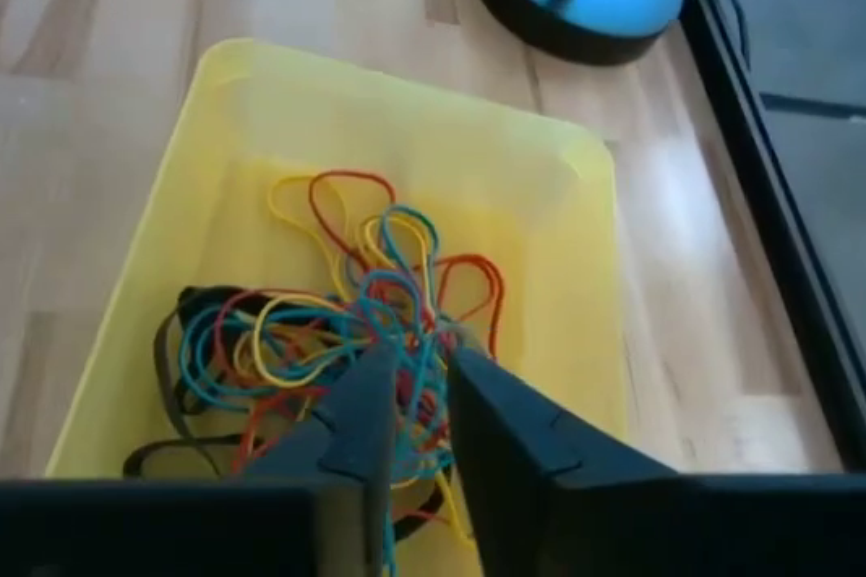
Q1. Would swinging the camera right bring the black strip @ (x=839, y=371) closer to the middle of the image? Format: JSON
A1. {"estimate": "yes"}

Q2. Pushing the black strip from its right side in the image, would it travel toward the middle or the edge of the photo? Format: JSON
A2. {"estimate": "the middle"}

